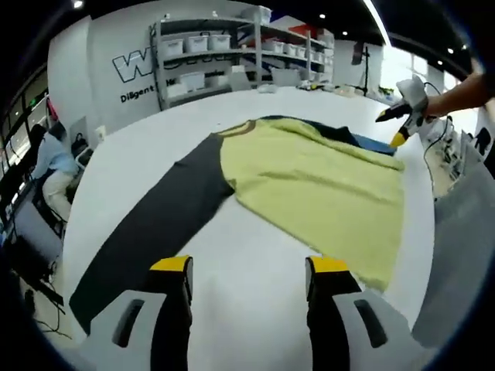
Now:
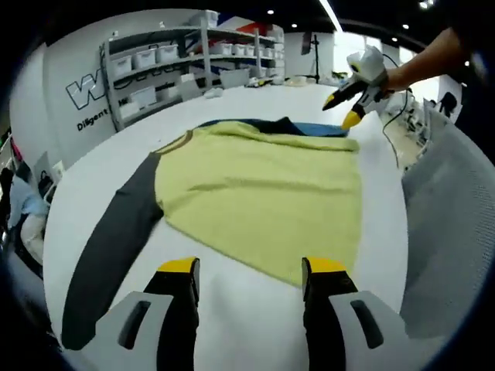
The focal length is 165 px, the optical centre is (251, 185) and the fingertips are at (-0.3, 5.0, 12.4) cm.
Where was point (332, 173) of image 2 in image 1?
[382, 186]
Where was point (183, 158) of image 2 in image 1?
[249, 145]
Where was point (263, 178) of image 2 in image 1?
[326, 178]
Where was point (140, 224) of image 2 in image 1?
[206, 197]
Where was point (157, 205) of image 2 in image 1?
[226, 182]
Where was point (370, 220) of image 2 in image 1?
[408, 233]
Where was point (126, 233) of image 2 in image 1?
[187, 203]
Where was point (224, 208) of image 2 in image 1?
[294, 197]
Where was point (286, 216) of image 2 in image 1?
[345, 214]
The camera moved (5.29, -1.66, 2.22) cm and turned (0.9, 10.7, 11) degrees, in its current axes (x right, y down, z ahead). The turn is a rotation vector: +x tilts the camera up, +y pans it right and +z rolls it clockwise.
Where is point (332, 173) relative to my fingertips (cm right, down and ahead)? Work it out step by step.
Match in image 1: (382, 186)
Lens distortion: too large to triangulate
Estimated depth ≈ 24.3 cm
Right of the camera ≈ 13.3 cm
Down from the camera ≈ -1.9 cm
Offset = (right, down, depth) − fingertips = (13.3, -1.9, 24.3) − (-0.3, 5.0, 12.4) = (13.6, -6.9, 11.9) cm
Between the fingers? no
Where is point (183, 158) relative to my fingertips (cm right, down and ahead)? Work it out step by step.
Match in image 1: (249, 145)
Lens distortion: too large to triangulate
Estimated depth ≈ 31.0 cm
Right of the camera ≈ -13.6 cm
Down from the camera ≈ -5.3 cm
Offset = (right, down, depth) − fingertips = (-13.6, -5.3, 31.0) − (-0.3, 5.0, 12.4) = (-13.3, -10.3, 18.6) cm
Between the fingers? no
